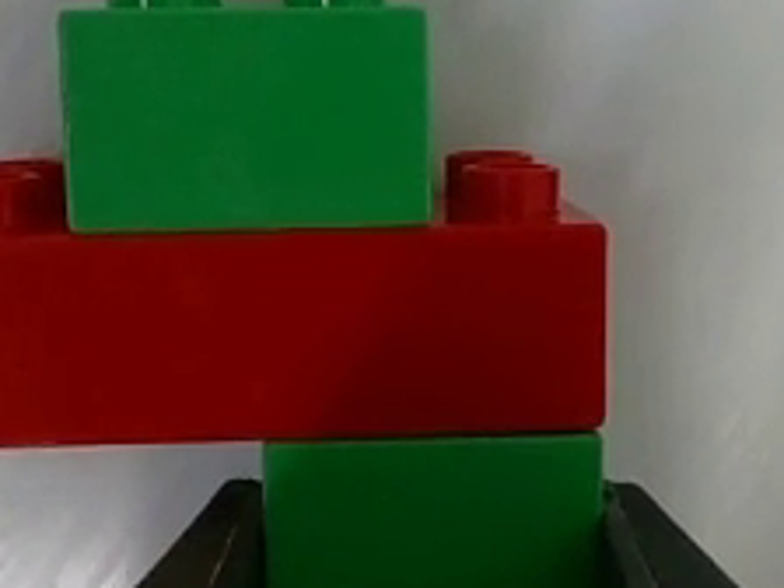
How far does the green brick at (211, 113) extend at its longest? I need it in millimeters. Roughly is fine.
=> 32
Teleop here, how wide is the green brick at (211, 113) so I can set the jaws? I need it in millimeters. Roughly is fine.
=> 19
what is distance of the green brick at (211, 113) to the camera
I need it in millimeters. Roughly is fine.
=> 120
